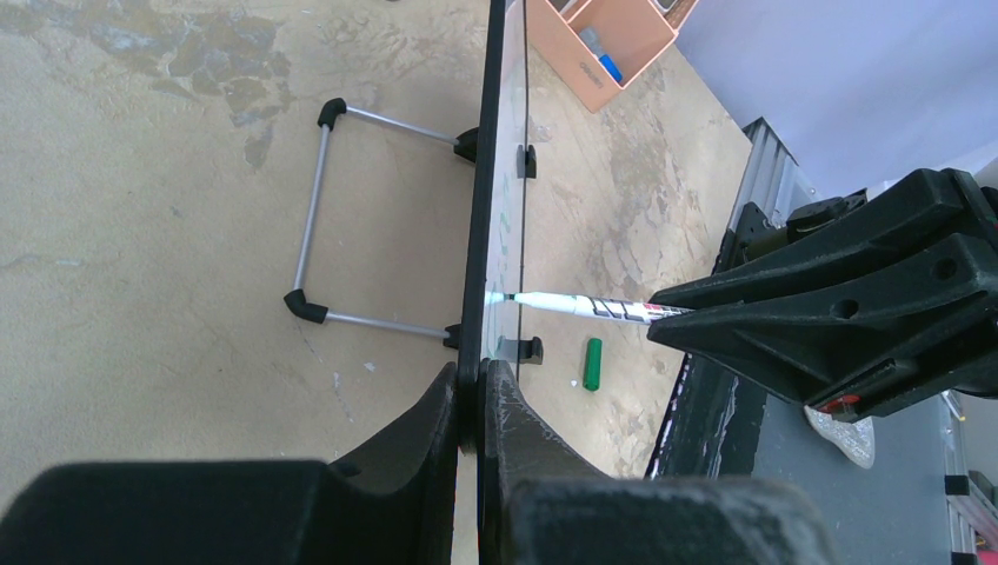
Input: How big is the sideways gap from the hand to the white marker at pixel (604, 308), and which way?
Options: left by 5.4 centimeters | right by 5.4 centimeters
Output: right by 5.4 centimeters
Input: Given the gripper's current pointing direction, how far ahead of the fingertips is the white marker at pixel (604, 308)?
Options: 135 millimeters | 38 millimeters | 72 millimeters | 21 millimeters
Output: 72 millimeters
